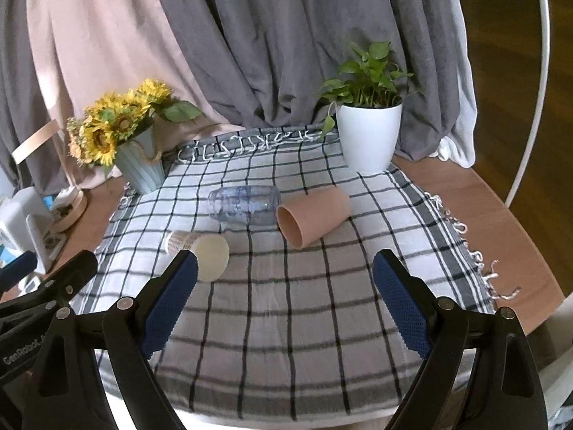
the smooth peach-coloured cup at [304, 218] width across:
69 millimetres
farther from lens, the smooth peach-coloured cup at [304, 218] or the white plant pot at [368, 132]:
the white plant pot
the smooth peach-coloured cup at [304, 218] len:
121 millimetres
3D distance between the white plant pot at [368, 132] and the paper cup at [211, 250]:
346 millimetres
